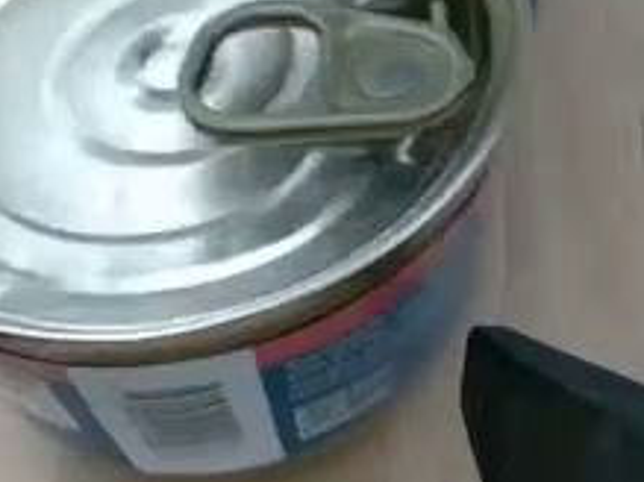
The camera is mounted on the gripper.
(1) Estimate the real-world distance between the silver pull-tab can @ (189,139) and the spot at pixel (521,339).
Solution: 4.2 centimeters
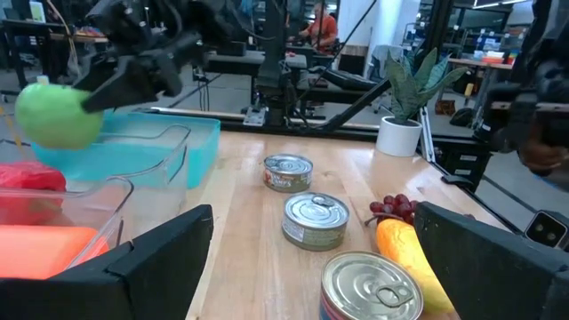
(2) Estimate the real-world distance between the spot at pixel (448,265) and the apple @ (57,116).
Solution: 37.6 centimeters
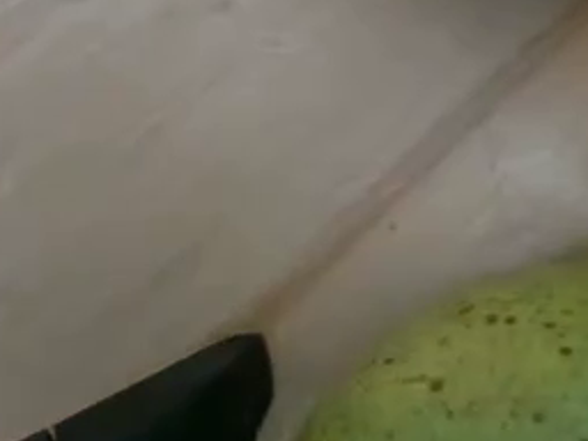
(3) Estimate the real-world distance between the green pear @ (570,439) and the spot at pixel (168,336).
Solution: 6.0 centimeters
